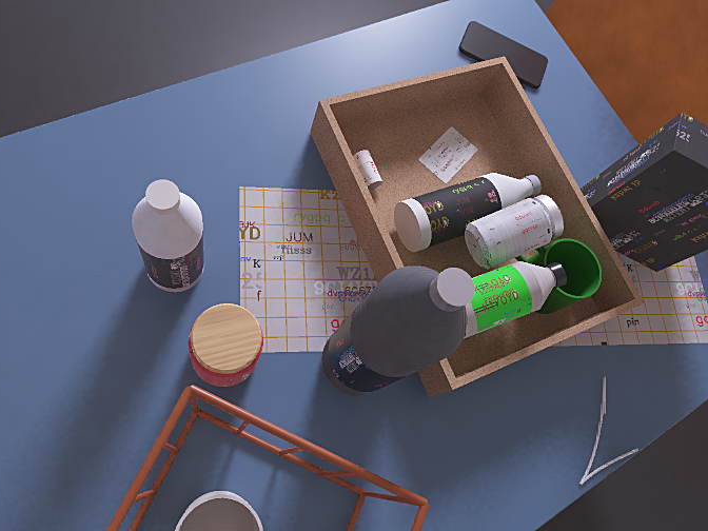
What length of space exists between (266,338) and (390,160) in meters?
0.315

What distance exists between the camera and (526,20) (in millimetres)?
974

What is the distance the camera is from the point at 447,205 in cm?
72.4

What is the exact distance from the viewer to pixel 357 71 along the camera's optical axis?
2.801ft

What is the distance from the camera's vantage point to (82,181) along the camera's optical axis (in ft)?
2.283

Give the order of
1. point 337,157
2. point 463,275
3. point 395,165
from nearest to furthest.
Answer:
point 463,275 < point 337,157 < point 395,165

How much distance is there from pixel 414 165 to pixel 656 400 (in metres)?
0.468

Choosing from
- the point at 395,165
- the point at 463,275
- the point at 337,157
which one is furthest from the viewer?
the point at 395,165

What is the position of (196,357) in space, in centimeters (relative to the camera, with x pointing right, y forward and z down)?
(-16.1, 56.9, 9.4)

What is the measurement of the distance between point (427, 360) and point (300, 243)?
31.4cm

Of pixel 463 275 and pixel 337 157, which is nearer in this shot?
pixel 463 275

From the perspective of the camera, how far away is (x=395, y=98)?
790 mm

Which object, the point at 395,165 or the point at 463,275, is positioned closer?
the point at 463,275

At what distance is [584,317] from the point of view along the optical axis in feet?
2.616

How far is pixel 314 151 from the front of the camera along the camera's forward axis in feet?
2.589

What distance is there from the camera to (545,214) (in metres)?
0.685

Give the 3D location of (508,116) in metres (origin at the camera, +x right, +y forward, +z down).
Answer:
(0.232, 0.850, -0.224)

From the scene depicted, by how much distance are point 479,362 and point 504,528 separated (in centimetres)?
19.8

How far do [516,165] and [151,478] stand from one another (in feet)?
2.155

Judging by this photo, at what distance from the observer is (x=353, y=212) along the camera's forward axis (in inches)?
29.27

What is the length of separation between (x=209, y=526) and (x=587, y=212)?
61.4 cm

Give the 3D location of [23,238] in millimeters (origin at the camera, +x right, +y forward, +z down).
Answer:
(-393, 656, -32)
